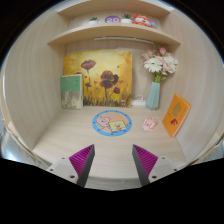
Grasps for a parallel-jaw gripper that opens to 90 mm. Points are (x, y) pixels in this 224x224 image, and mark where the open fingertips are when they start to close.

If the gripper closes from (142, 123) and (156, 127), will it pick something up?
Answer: Yes

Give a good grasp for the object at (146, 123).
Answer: [[142, 122], [154, 129]]

